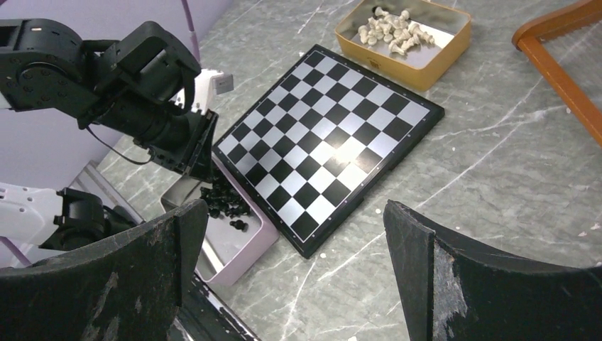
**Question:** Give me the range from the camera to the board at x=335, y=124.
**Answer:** 19.0 in

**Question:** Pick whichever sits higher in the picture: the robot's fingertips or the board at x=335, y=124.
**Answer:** The board at x=335, y=124

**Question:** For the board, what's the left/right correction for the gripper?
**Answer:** Right: 2.0 in

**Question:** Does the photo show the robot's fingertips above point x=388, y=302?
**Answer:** Yes

